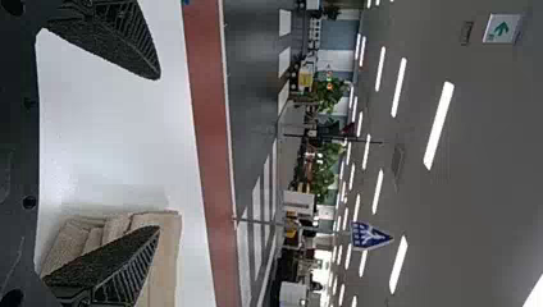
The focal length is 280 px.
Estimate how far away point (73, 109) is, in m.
0.284
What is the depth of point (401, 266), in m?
4.879
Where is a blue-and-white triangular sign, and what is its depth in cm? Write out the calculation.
Position in the image: (369, 236)
Edge pixels: (351, 236), (389, 236)
Span in the image = 389 − 351 = 38 px
Physical span ≈ 44.4 cm
Distance from the camera = focal length × physical span ÷ span in the image = 280 × 44.4 ÷ 38 = 327.2 cm
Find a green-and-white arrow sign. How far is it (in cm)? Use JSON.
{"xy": [501, 28], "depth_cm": 237.3}
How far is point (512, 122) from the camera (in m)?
2.397
